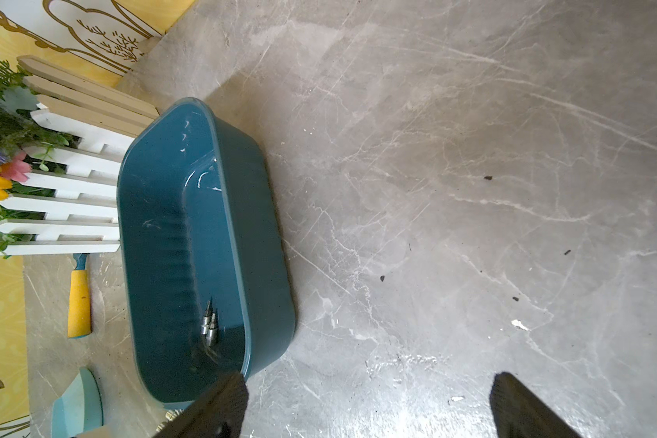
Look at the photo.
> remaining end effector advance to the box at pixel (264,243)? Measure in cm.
14
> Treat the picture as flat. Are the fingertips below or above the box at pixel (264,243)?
below
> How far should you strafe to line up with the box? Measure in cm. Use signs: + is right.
-9
